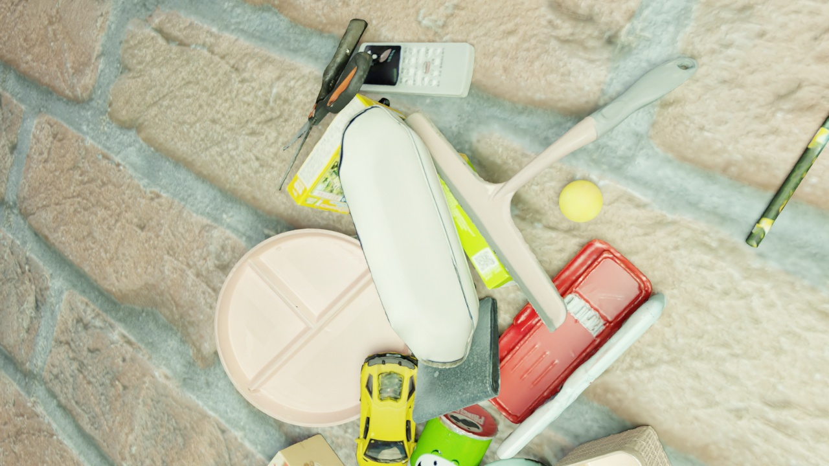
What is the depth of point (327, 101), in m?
0.670
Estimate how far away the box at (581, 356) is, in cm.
54.8
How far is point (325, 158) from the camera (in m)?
0.661
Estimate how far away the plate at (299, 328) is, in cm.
68.3
